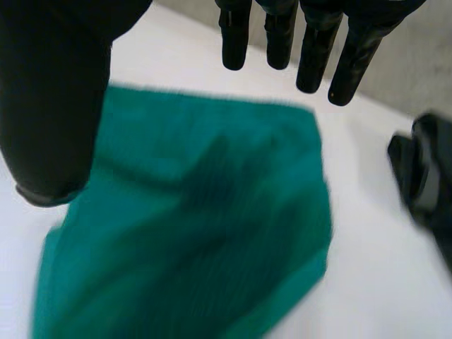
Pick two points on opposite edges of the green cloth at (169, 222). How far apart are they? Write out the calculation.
Real span ≈ 22.1 cm
Edges: (68, 212), (330, 240)
Apparent span = √((330 − 68)² + (240 − 212)²) = 263 px
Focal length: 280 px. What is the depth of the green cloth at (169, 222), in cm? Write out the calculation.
Distance from the camera = focal length × real span / apparent span = 280 × 22.1 / 263 = 23.5 cm
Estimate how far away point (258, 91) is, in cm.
47.6
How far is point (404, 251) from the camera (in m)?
0.271
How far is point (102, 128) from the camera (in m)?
0.287
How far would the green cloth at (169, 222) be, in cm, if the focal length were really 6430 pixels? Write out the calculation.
Distance from the camera = focal length × real span / apparent span = 6430 × 22.1 / 263 = 540.3 cm
